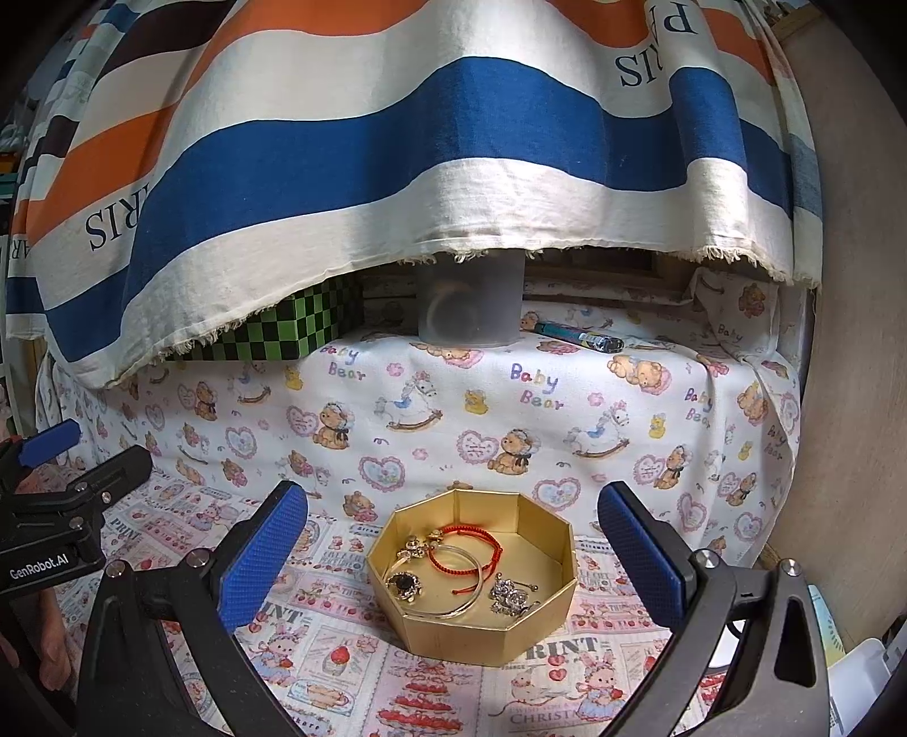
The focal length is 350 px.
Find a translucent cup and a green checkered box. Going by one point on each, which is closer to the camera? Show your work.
Translucent cup: at (470, 306), depth ≈ 23.3 cm
Green checkered box: at (283, 335), depth ≈ 20.8 cm
Compare the depths: 20.8 < 23.3
Answer: green checkered box
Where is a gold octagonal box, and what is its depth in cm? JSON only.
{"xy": [453, 634], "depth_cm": 13.5}
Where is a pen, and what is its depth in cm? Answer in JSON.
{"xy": [577, 335], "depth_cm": 24.8}
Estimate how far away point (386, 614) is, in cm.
17.0
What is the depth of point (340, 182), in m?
0.19
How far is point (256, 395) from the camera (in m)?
0.25
